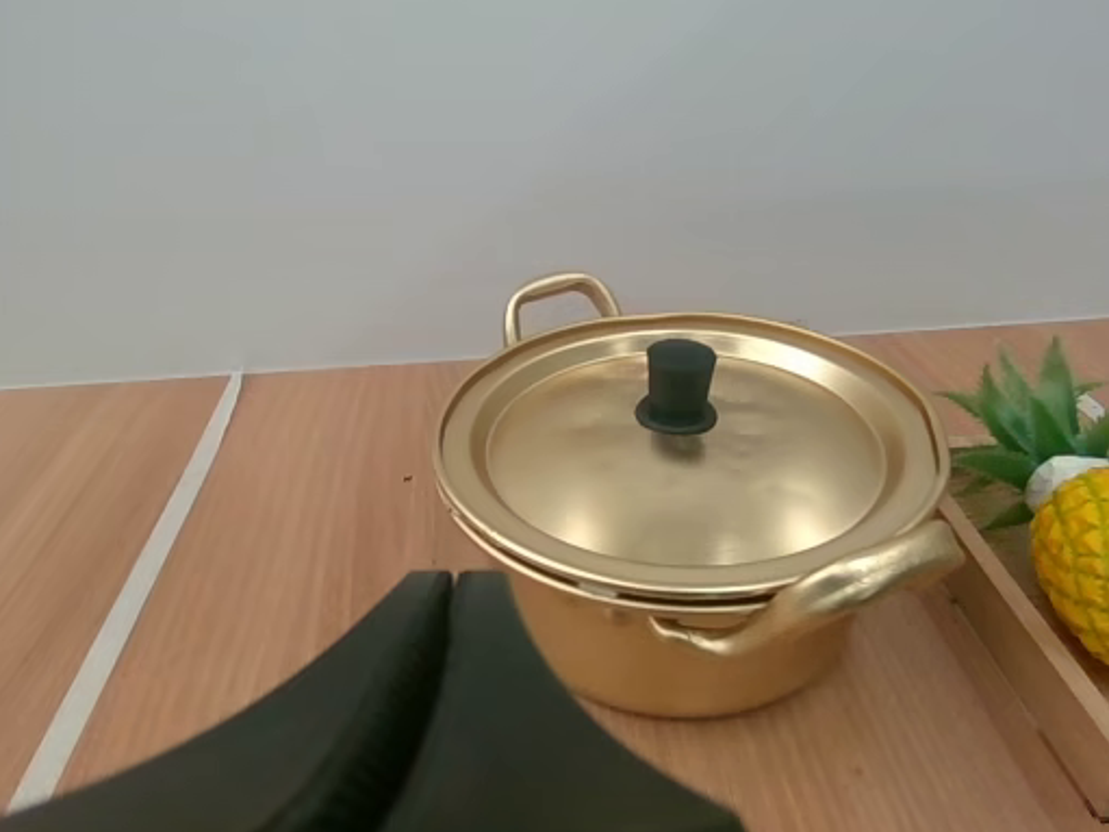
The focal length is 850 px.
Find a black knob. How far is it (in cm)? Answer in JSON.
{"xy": [673, 409], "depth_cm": 27.5}
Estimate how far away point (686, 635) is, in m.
0.23
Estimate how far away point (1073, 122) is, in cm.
44.9
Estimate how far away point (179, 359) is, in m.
0.49
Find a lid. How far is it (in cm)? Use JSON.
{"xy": [684, 455], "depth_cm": 26.8}
